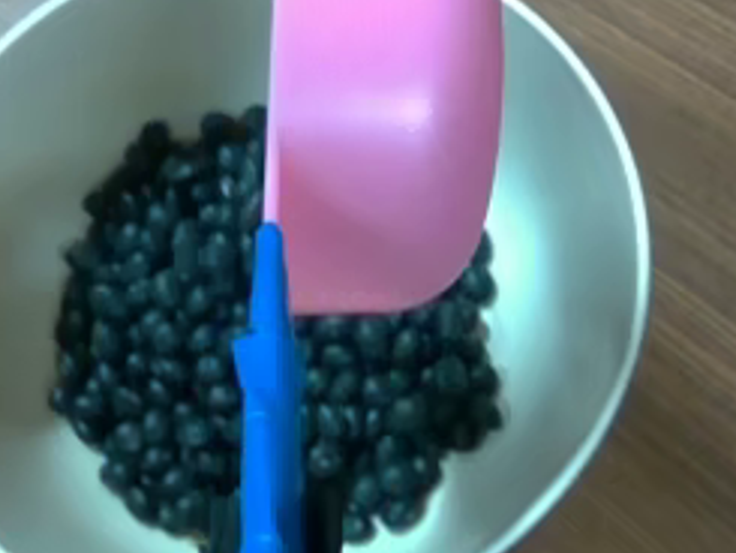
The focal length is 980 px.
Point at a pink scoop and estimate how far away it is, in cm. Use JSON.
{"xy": [386, 58], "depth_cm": 13.8}
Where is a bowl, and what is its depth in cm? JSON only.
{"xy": [136, 49], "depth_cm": 26.2}
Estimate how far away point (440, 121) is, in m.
0.139
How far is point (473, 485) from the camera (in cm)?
23.4
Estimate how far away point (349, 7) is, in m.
0.140
